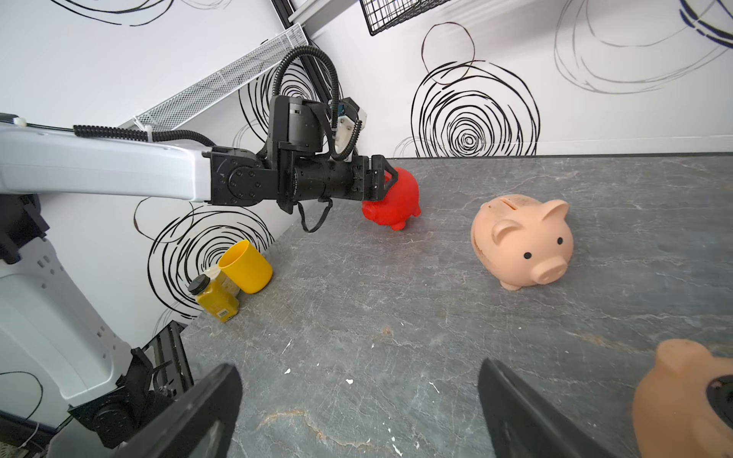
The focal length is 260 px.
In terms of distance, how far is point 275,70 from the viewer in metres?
0.745

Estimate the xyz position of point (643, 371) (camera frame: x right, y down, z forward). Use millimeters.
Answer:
(267, 126, 240)

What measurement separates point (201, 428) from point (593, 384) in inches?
13.29

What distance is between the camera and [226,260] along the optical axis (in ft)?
1.901

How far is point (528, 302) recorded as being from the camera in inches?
12.85

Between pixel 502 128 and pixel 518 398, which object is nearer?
pixel 518 398

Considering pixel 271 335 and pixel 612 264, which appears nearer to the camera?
pixel 612 264

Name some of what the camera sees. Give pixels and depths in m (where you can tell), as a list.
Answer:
- yellow cup (246, 268): 0.564 m
- table (382, 305): 0.421 m
- mustard bottle (216, 297): 0.540 m
- peach-tan piggy bank (682, 403)

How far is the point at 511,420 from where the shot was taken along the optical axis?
0.080 metres

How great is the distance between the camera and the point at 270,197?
0.324 meters

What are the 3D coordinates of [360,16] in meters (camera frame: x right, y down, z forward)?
(0.004, -0.489, 0.635)

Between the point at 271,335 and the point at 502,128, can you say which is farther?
the point at 502,128

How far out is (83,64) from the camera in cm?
49.6

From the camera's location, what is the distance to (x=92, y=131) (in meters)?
0.250

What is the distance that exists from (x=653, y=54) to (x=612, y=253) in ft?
0.930

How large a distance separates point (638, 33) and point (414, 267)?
17.66 inches

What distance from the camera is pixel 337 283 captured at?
50.5cm

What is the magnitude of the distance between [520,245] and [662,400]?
0.492 ft
